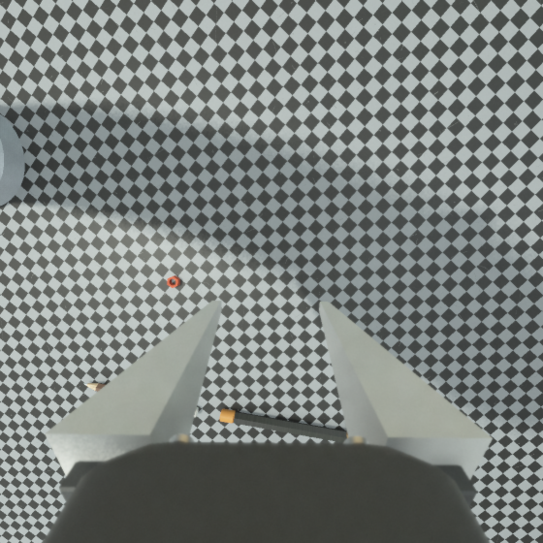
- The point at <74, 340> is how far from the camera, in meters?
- Maybe 0.251 m.
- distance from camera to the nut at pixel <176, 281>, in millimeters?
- Roughly 230 mm from the viewpoint.
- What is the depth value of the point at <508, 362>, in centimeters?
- Approximately 23.0 cm.
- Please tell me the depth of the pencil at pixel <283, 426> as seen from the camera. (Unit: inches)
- Around 9.5 in.
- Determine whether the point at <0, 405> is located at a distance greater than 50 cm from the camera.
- Nope
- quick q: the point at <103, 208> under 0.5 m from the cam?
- Yep
